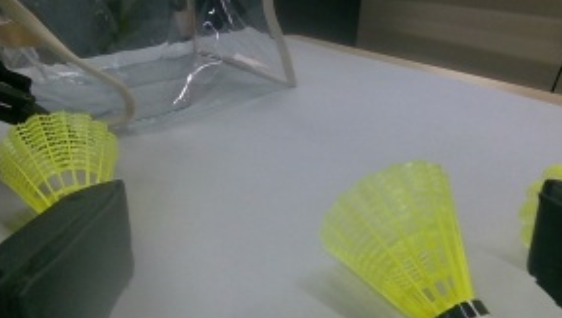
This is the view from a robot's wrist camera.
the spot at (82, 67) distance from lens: 11.6 in.
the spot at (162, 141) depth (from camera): 13.5 in.
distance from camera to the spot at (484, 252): 8.5 in.
